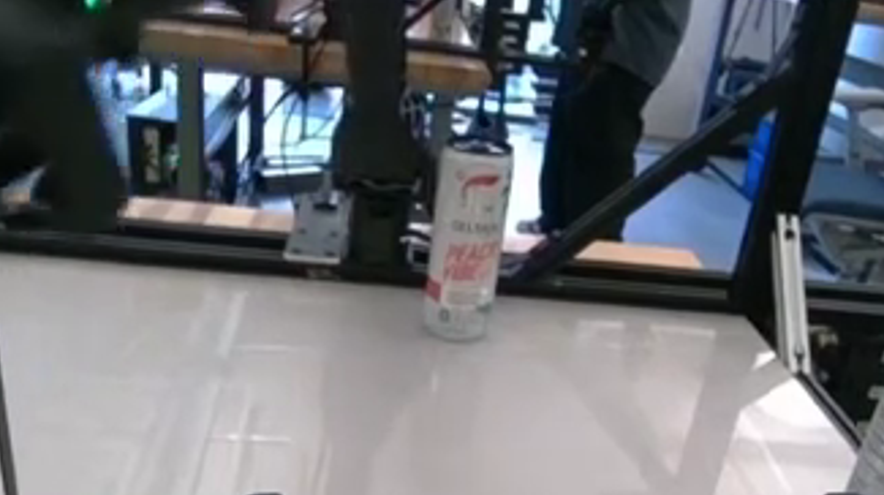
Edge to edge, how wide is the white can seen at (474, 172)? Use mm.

About 56mm across.

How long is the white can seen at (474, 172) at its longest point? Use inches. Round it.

Roughly 7in.

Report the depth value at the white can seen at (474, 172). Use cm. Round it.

Approximately 69cm.

